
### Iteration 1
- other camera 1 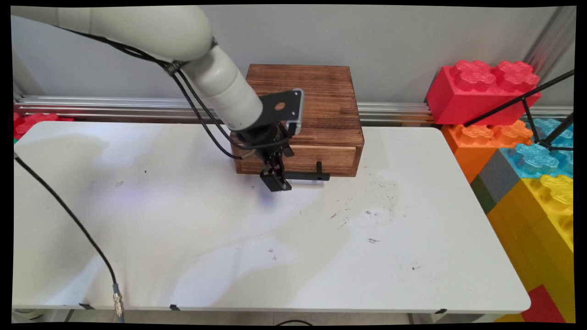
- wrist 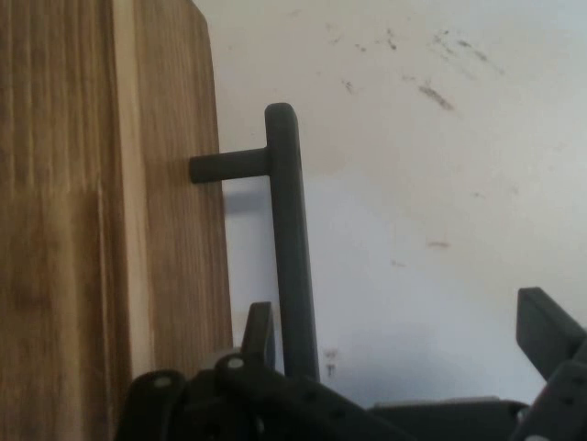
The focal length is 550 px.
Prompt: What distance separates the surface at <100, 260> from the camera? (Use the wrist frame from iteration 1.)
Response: Roughly 8.4 inches from the viewpoint.

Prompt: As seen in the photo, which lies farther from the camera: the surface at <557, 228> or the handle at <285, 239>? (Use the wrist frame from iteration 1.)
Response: The surface at <557, 228>.


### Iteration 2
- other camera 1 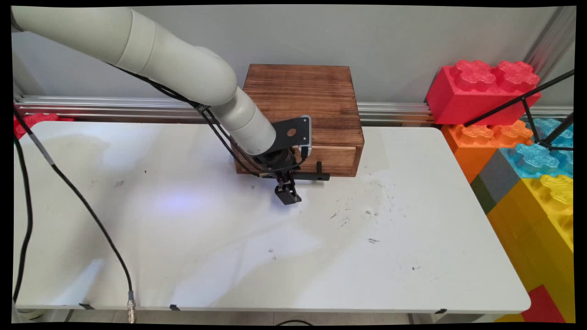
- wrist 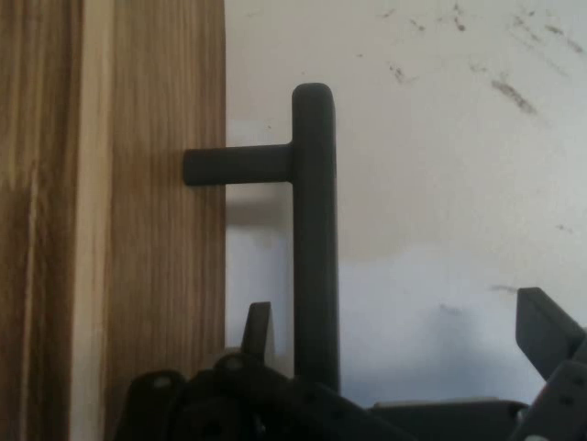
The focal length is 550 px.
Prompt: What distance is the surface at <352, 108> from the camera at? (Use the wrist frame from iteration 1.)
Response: It's about 13.3 inches away.

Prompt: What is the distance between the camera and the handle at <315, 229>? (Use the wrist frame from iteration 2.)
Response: Close to 7.5 inches.

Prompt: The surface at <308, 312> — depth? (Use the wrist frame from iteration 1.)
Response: 10.4 inches from the camera.

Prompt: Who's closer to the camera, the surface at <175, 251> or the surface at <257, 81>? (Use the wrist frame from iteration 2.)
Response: The surface at <175, 251>, it seems.

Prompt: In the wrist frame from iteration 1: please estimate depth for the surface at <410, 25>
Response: Depth: 13.3 inches.

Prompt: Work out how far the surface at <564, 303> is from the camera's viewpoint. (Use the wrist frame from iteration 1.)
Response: Somewhere near 12.0 inches.

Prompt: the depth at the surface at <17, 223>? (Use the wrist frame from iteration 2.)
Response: It's roughly 5.4 inches from the lens.

